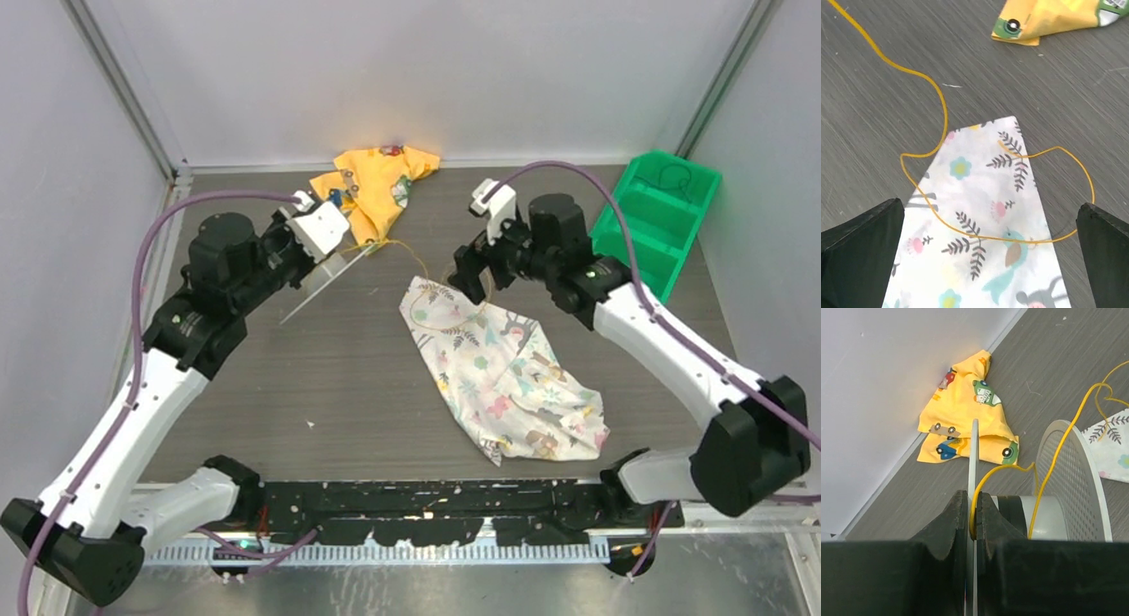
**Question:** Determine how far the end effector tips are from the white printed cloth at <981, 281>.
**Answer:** 0.210 meters.

